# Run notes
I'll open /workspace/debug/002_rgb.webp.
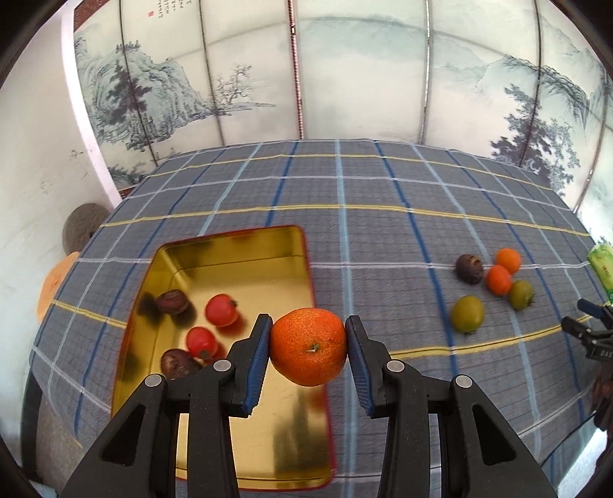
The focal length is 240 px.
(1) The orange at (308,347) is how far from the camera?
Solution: 9.7 cm
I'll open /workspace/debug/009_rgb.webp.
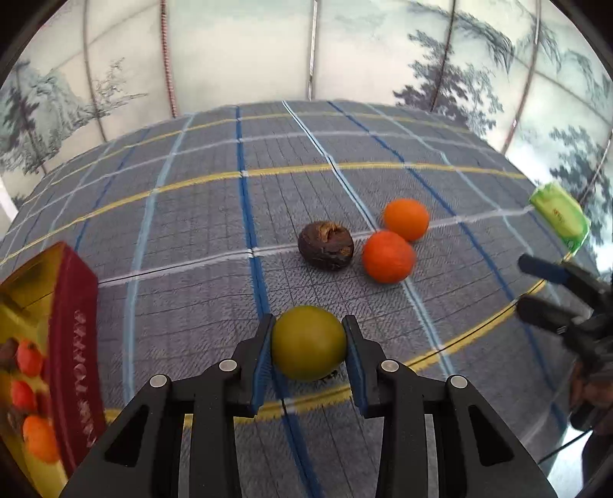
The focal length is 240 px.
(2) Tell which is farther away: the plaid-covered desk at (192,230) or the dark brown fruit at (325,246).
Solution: The plaid-covered desk
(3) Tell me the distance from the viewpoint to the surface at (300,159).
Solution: 26.1 cm
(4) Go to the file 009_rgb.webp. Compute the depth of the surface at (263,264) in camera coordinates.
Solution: 16.5 cm
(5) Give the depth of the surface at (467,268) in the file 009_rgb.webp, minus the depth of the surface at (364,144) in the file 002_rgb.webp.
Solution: -35.6 cm
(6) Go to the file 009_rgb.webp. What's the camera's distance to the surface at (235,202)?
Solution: 20.7 cm
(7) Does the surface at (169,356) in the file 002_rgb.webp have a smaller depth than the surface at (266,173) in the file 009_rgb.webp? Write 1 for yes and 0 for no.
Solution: 1
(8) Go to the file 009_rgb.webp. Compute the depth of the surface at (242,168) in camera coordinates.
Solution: 24.4 cm
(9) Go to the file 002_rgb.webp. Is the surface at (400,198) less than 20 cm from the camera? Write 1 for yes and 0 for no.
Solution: 0
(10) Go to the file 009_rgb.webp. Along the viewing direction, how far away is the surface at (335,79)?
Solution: 65.5 cm
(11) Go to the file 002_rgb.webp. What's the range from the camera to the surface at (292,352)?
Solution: 9.6 cm
